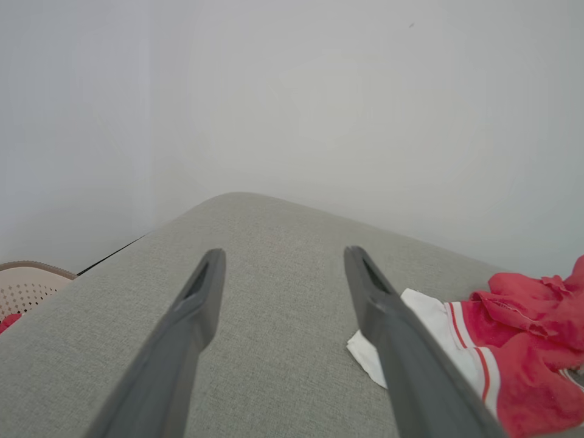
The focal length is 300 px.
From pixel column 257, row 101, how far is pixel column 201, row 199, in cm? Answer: Straight line: 31.4 cm.
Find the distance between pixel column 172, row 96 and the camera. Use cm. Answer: Its depth is about 73.3 cm.
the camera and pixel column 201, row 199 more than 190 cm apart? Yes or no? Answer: no
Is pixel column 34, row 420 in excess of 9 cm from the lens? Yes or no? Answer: yes
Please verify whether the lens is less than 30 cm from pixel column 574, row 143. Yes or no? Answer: no
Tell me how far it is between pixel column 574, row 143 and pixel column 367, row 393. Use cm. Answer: Approximately 60.4 cm.
